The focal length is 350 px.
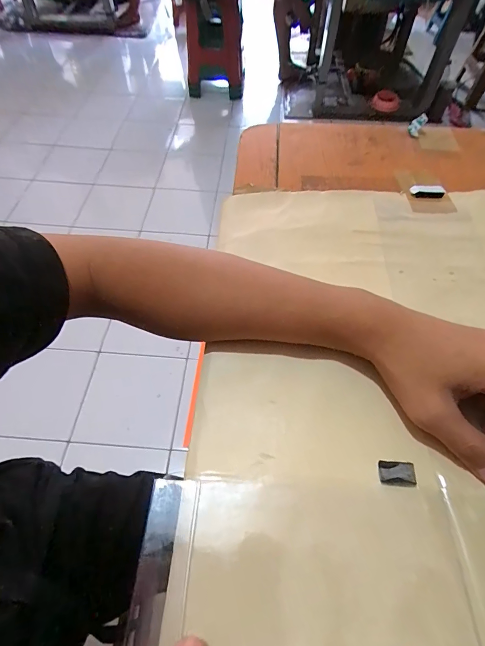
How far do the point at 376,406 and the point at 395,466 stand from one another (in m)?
0.04

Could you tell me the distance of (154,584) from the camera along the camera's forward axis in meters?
0.20

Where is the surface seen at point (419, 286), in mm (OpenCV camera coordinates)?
(159, -32, 311)

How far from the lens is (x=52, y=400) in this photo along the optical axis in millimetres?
1091

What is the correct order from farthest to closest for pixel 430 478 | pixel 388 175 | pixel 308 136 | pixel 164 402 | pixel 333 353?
pixel 164 402
pixel 308 136
pixel 388 175
pixel 333 353
pixel 430 478

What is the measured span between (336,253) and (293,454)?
19.1 centimetres

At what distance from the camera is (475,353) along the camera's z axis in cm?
20.7

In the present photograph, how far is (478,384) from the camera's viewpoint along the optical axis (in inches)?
8.00

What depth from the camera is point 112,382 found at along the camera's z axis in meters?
1.17

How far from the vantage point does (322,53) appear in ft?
7.45

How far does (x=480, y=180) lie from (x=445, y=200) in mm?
91

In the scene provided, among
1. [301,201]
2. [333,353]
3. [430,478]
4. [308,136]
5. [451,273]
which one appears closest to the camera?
[430,478]

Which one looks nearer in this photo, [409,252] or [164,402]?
[409,252]

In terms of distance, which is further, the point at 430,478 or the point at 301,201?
the point at 301,201

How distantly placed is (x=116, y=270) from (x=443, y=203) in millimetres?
347

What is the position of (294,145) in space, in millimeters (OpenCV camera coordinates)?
(69, -232, 454)

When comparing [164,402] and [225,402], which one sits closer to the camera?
[225,402]

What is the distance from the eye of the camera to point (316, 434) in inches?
9.18

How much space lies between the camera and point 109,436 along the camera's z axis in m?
1.08

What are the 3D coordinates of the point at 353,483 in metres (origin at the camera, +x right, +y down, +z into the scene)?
(0.069, 0.100, 0.217)

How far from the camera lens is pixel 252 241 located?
34.4 centimetres

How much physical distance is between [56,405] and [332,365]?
107.7 centimetres

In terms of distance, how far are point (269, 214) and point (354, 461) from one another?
251 mm
